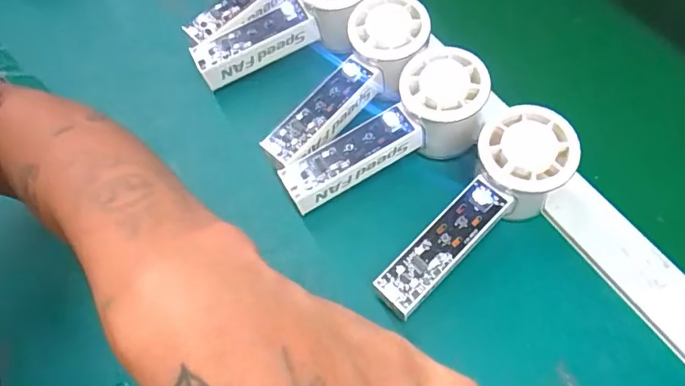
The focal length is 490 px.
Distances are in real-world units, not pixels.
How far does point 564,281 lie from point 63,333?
0.31 metres

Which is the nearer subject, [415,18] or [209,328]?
[209,328]

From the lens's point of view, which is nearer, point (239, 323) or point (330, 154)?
point (239, 323)

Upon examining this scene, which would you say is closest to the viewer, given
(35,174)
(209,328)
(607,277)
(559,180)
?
(209,328)

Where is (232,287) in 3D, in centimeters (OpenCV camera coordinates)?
(-3.5, 3.0, 15.7)

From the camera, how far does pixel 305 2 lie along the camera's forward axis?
1.223 feet

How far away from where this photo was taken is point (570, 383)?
0.937 feet

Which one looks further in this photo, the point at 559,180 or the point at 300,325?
the point at 559,180

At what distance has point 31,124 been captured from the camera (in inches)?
10.11

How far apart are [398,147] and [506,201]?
0.08 meters

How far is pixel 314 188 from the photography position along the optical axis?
1.045ft

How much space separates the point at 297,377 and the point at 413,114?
0.675 ft

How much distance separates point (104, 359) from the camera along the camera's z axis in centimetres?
29.6

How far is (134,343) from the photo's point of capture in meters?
0.15

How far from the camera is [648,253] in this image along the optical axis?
32.2 cm

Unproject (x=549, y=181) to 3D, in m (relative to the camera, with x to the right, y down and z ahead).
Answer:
(0.120, -0.007, 0.286)

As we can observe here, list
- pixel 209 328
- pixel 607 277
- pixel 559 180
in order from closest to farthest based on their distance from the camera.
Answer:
1. pixel 209 328
2. pixel 559 180
3. pixel 607 277

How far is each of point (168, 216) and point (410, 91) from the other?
0.619 ft

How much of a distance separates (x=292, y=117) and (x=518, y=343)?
0.666 feet

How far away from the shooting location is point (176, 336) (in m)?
0.15

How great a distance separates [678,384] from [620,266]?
0.240 ft

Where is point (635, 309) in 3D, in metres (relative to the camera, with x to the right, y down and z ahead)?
(0.181, 0.072, 0.304)

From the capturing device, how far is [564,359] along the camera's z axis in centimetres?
29.1
